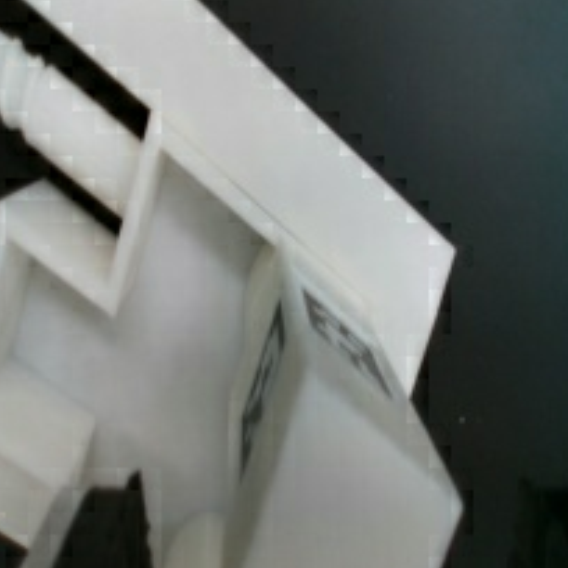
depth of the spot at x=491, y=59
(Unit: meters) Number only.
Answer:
0.159
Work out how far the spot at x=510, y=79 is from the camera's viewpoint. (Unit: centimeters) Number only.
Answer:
16.1
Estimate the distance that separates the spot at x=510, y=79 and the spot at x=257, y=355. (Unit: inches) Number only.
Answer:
4.5
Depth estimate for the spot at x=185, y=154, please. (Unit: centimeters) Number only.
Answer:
12.5
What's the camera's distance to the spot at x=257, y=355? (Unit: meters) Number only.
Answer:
0.113
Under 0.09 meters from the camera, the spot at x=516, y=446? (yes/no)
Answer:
No.
